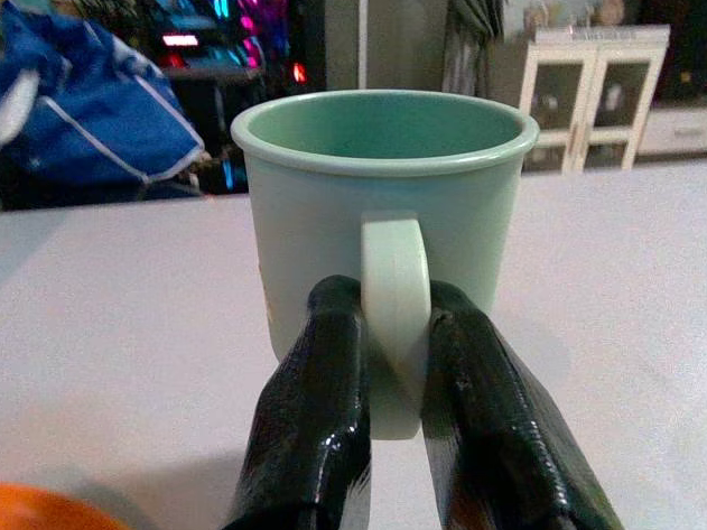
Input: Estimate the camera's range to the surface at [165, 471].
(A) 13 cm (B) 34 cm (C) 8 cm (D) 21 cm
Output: D
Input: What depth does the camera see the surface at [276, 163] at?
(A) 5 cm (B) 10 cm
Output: B
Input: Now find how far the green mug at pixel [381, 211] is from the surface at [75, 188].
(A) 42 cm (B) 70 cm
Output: B
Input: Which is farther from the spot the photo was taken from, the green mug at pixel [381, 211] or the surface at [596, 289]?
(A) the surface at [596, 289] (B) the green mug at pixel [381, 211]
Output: A
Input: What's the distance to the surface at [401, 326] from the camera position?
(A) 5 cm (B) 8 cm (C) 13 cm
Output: B
